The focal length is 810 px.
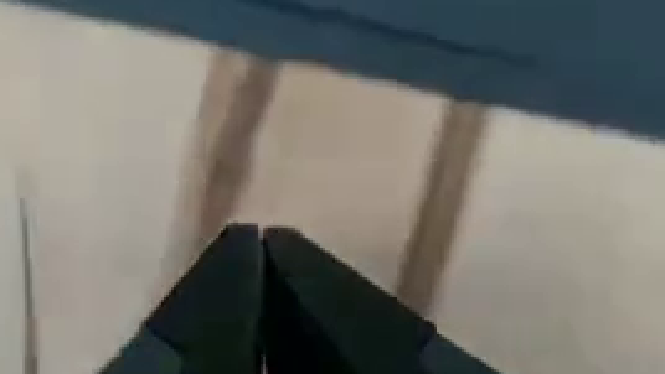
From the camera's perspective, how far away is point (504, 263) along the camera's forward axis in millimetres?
120

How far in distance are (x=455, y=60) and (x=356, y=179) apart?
0.076ft

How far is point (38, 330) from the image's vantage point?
128 millimetres

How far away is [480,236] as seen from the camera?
0.121 m

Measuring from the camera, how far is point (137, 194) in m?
0.129

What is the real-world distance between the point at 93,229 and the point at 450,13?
0.066 meters

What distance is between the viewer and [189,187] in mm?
128

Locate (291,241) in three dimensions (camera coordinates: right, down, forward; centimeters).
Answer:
(-0.5, 0.6, 9.9)

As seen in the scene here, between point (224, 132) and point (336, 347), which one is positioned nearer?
point (336, 347)

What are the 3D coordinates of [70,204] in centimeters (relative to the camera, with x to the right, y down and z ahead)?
(-4.3, 0.3, 13.0)

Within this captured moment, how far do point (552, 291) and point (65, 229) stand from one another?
0.245 feet

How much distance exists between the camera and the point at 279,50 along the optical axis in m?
0.128

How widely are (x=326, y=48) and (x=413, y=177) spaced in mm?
24

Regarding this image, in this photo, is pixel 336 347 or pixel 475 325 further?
pixel 475 325

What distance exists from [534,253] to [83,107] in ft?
0.243

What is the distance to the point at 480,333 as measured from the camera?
12.0 cm

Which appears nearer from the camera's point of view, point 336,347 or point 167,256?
point 336,347

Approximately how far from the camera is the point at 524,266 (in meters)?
0.120

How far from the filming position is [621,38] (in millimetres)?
122

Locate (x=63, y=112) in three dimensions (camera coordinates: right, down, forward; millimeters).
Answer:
(-46, -13, 132)

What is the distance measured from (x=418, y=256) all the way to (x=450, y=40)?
0.106 ft
